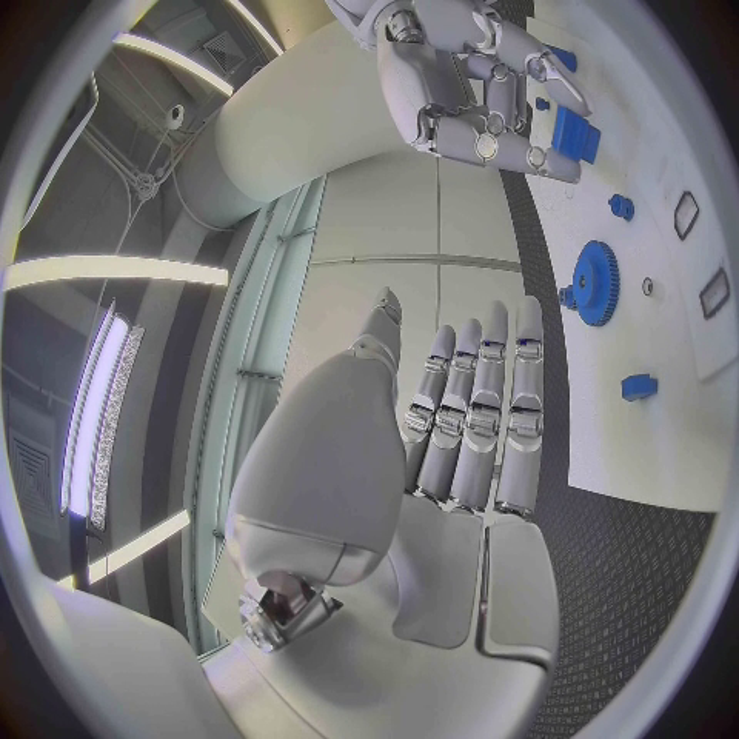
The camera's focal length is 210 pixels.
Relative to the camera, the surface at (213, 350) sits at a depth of 1369 mm.
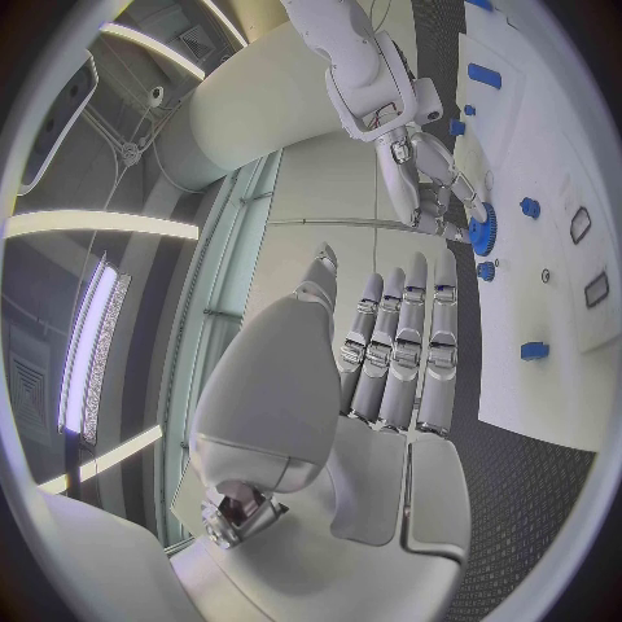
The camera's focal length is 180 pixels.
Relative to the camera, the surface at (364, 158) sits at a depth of 1124 mm.
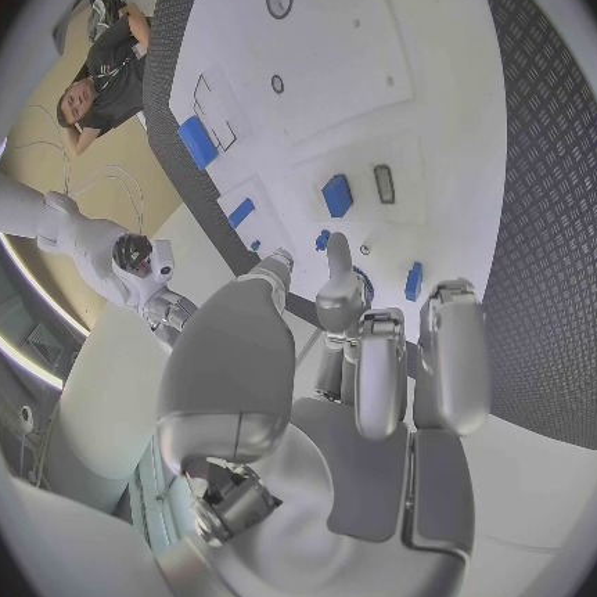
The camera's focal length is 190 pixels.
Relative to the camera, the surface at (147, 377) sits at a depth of 1097 mm.
